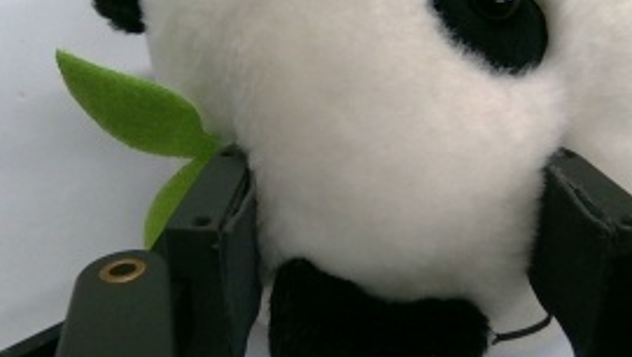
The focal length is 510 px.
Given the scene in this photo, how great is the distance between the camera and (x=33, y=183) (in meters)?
0.15

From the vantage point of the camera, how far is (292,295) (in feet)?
0.35

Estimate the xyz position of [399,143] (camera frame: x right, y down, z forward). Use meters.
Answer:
(0.016, -0.007, 0.097)

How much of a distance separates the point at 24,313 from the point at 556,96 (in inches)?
5.43

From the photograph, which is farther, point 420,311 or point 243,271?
point 420,311

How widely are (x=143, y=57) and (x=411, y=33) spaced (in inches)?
4.57

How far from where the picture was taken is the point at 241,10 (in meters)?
0.10

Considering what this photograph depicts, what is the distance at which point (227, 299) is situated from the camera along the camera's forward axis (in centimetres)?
7.5

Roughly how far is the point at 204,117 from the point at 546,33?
3.11 inches

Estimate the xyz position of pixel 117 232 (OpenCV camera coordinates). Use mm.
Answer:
(-56, 15, 150)

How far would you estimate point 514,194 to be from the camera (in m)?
0.10

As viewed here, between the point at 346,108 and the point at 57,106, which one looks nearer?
the point at 346,108

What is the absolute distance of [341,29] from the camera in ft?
0.31

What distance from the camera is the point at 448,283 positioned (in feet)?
0.36

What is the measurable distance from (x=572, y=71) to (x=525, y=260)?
4.1cm

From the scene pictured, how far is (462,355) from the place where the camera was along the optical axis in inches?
4.23

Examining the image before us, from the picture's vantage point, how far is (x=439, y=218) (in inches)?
4.00

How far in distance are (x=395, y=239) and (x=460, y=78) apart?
3.5 cm

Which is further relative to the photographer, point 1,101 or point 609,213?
point 1,101

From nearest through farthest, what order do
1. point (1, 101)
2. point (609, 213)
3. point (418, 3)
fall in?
point (609, 213), point (418, 3), point (1, 101)

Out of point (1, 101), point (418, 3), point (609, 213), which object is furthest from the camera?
point (1, 101)

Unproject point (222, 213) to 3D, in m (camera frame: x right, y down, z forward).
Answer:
(-0.014, 0.005, 0.076)

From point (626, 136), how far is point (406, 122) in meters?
0.05
